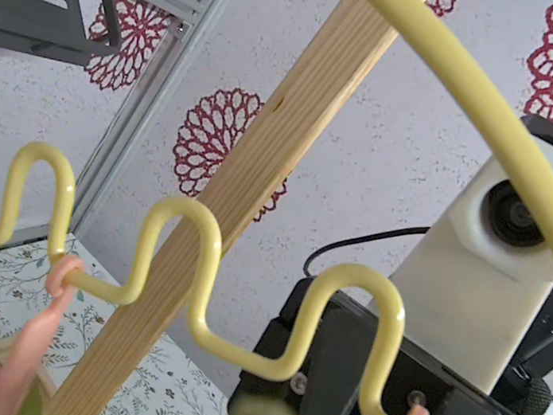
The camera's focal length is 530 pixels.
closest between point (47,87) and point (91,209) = Point (47,87)
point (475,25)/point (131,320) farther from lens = Point (475,25)
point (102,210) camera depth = 96.7 cm
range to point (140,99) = 88.7 cm
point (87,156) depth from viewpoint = 89.1 cm
